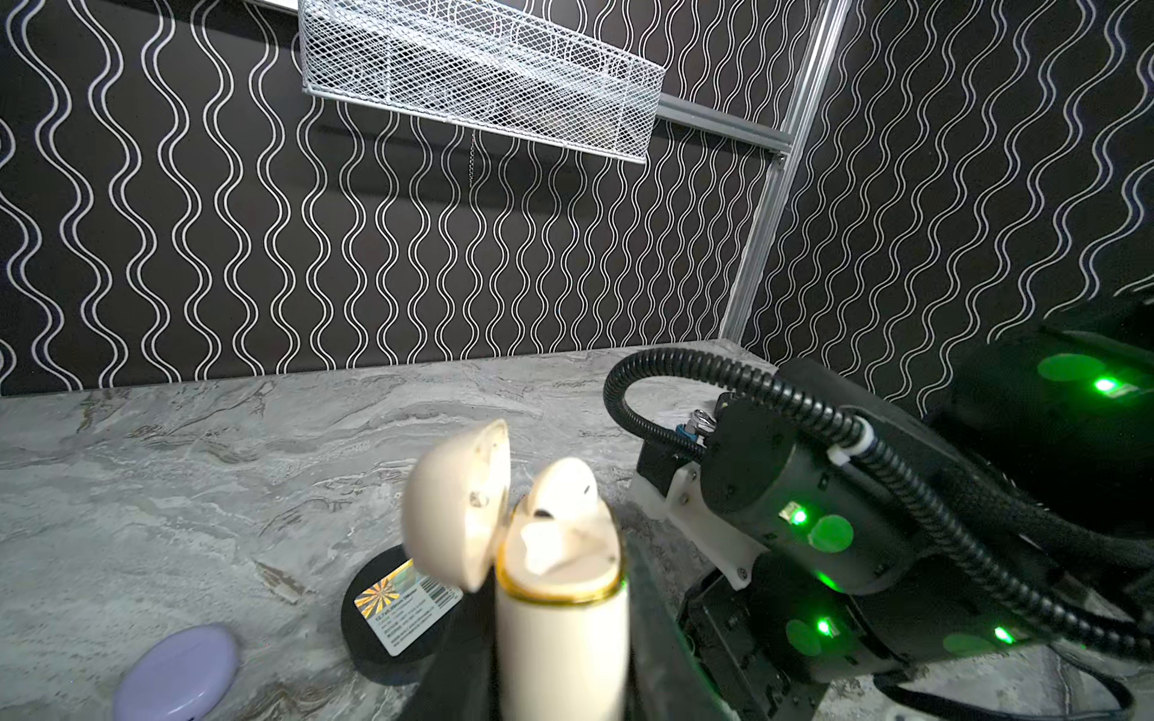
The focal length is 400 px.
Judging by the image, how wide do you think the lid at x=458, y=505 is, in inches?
0.7 inches
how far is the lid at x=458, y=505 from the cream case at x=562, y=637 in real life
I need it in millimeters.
26 millimeters
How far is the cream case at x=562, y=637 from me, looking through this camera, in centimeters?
5.9 centimeters
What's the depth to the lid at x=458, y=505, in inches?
2.8 inches
